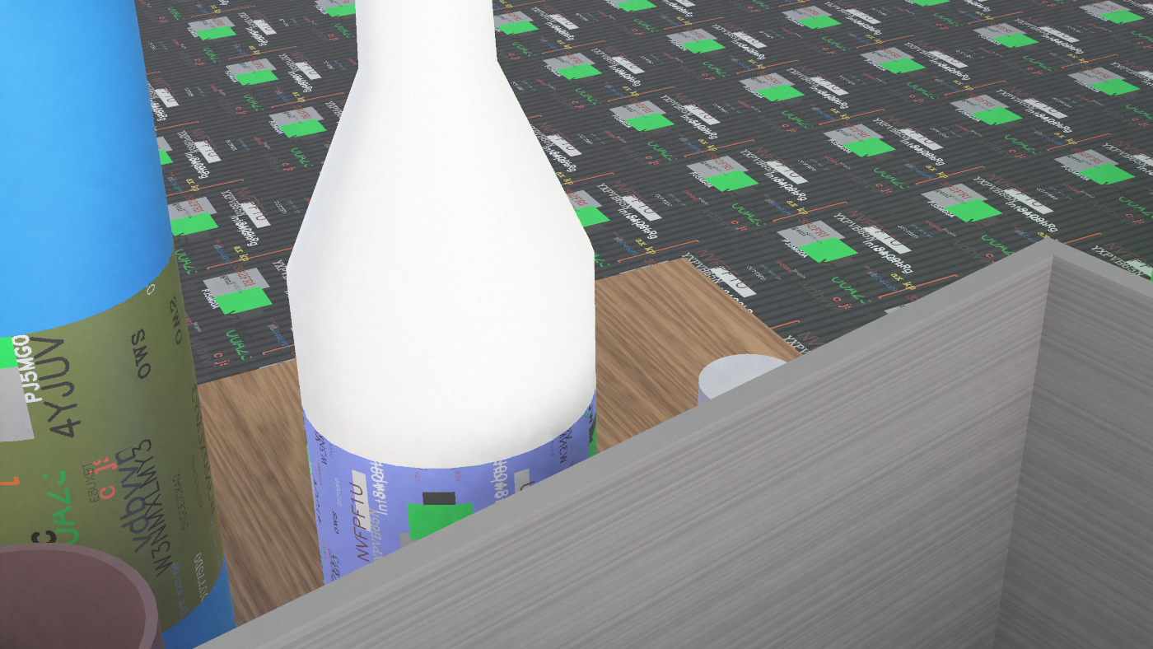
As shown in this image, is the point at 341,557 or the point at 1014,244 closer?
the point at 341,557

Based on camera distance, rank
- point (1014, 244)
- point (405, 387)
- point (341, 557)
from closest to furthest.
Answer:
point (405, 387)
point (341, 557)
point (1014, 244)

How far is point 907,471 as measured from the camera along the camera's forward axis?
42.3 centimetres

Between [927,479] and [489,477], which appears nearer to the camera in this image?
[489,477]

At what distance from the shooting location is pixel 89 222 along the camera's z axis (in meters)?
0.43

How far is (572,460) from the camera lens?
0.40 meters

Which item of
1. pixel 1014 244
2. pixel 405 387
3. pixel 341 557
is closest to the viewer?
pixel 405 387

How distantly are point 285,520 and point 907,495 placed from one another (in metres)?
0.27

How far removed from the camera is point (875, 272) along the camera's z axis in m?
2.06

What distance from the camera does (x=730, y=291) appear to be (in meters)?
2.03

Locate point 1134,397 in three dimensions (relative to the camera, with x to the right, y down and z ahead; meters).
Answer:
(0.147, 0.019, 0.421)

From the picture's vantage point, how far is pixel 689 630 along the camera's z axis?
0.39 m

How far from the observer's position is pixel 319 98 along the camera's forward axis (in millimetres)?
2594

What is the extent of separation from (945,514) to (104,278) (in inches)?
9.45

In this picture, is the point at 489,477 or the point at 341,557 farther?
the point at 341,557

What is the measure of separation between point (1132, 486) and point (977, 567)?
0.06m

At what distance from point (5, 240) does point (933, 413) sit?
0.25 meters

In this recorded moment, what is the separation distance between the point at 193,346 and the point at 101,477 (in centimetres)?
150.8

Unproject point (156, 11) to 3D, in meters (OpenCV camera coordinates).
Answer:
(-0.777, -0.579, 2.964)

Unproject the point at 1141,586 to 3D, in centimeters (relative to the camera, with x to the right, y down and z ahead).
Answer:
(15.6, 7.2, 44.1)

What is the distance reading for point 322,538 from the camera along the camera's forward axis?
0.42 m

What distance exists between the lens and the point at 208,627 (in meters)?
0.52

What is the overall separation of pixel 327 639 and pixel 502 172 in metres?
0.12
